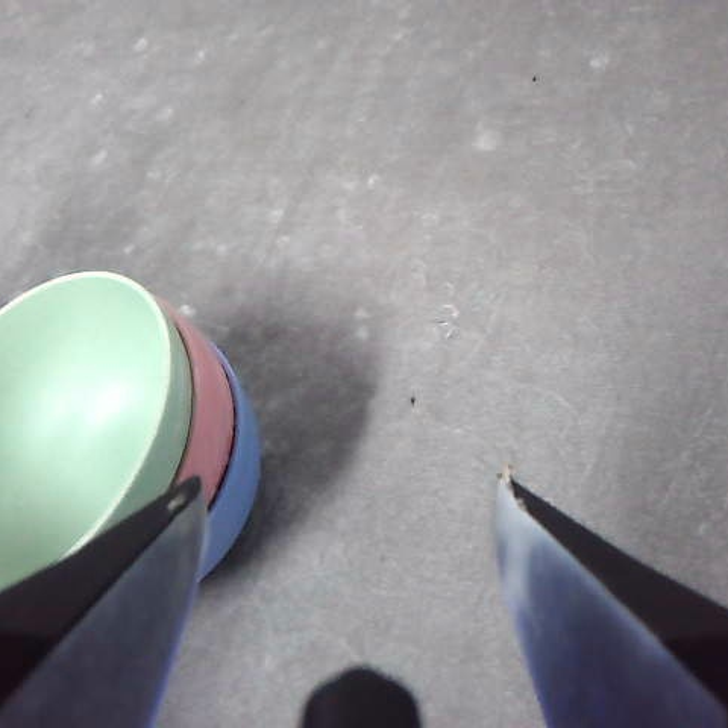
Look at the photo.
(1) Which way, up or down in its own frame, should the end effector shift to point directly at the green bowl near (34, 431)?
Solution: down
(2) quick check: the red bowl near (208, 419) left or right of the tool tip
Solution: left
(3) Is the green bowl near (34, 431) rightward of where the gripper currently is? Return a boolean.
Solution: false
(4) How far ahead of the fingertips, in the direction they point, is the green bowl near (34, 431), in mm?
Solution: 200 millimeters
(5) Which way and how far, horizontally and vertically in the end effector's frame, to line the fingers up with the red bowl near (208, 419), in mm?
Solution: 58 millimeters to the left; 50 millimeters down
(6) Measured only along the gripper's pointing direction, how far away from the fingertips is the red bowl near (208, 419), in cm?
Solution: 14 centimeters
